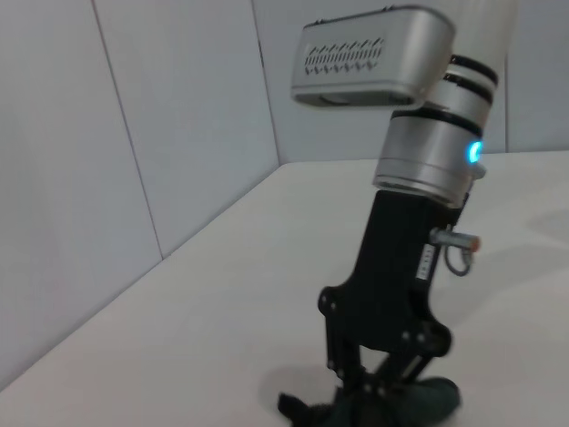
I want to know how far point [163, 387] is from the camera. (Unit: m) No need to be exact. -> 0.47m.
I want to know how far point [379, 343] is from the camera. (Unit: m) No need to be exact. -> 0.32m.
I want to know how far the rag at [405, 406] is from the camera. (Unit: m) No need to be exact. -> 0.33m.
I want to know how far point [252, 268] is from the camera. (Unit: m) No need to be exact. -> 0.65m.
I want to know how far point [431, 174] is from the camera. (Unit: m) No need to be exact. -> 0.32m.
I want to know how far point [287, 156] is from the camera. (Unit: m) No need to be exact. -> 1.01m.
